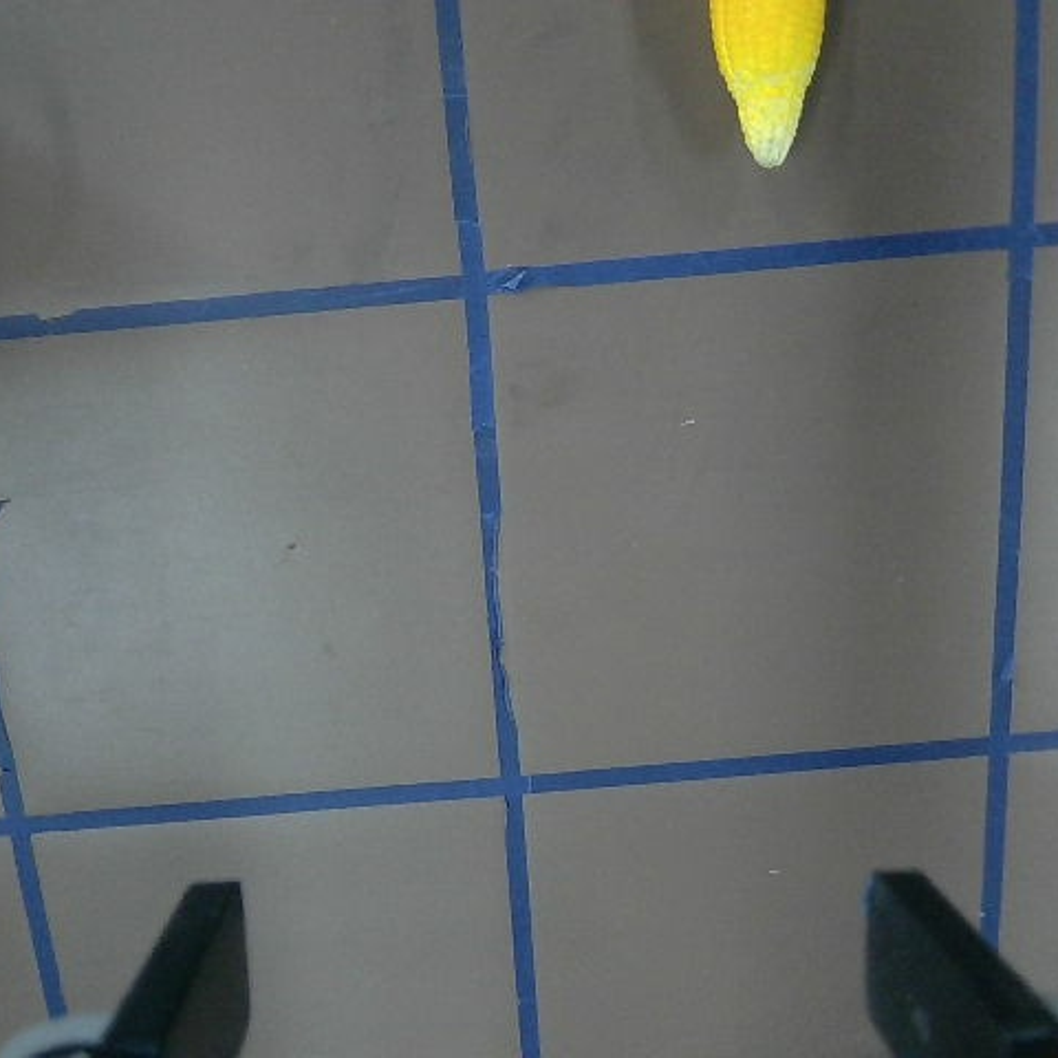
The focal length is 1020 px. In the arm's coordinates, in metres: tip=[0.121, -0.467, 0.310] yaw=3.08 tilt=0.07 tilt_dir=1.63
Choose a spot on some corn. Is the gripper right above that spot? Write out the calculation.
Corn: pixel (765, 38)
Going straight down, the gripper lands at: (499, 538)
Gap right in the image ≈ 0.102 m
Gap up in the image ≈ 0.197 m
Image right, in the arm's axes = (cos(yaw), sin(yaw)) = (cos(3.08), sin(3.08)) = (-0.998, 0.062)
Image up, in the arm's axes = (-sin(yaw), cos(yaw)) = (-0.062, -0.998)
Move = gap right × image right + gap up × image up = 0.102 × (-0.998, 0.062) + 0.197 × (-0.062, -0.998) = (-0.114, -0.190) m
Target = tip + move = (0.121, -0.467) + (-0.114, -0.190) = (0.007, -0.657) m
Distance to move = √((-0.114)² + (-0.190)²) = 0.222 m
Lined up (within 0.02 m)? 0.222 ≥ 0.02, so no
